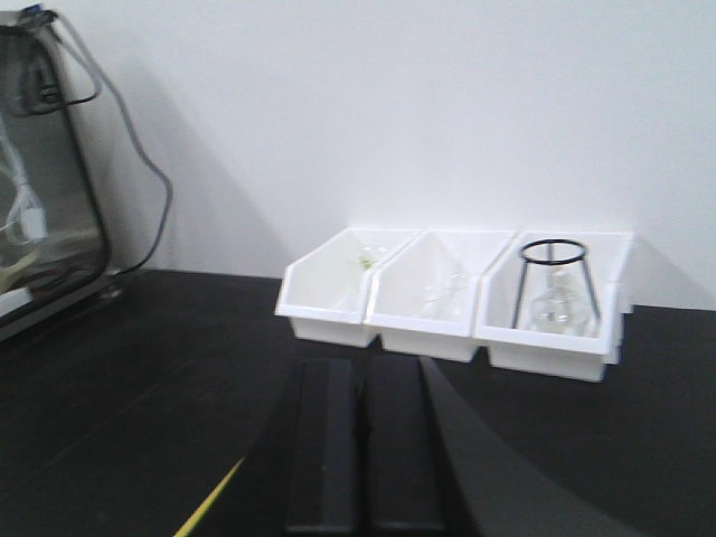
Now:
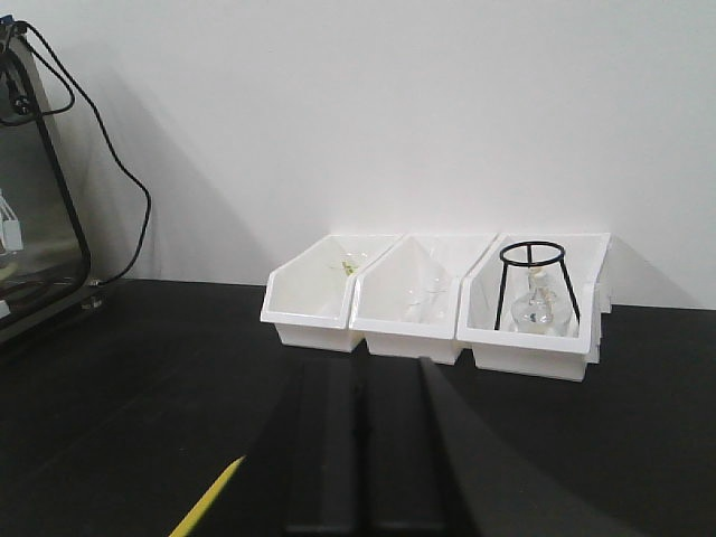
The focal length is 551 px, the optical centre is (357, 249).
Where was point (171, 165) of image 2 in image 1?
[192, 156]
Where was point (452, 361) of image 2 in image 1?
[468, 359]
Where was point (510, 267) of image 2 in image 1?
[530, 265]
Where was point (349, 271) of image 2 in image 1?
[367, 265]
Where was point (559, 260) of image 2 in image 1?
[580, 259]
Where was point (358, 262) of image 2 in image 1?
[376, 257]
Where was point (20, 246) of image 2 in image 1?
[42, 234]
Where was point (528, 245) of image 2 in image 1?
[549, 243]
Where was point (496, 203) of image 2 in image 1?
[516, 200]
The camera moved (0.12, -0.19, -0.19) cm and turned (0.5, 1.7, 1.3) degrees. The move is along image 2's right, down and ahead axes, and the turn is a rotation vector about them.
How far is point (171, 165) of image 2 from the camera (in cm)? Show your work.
Match in image 1: (192, 156)
Lens distortion: small
With the camera's turn undone = (192, 156) rotated by (-0.5, -1.7, -1.3) degrees = (172, 164)
Shift in x = 172 - 171 = 1 px, too small to triangulate
Depth ≈ 111.3 cm
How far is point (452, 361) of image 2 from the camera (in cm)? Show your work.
Match in image 1: (468, 359)
Lens distortion: small
With the camera's turn undone = (468, 359) rotated by (-0.5, -1.7, -1.3) degrees = (454, 361)
Shift in x = 454 - 452 = 2 px, too small to triangulate
Depth ≈ 71.9 cm
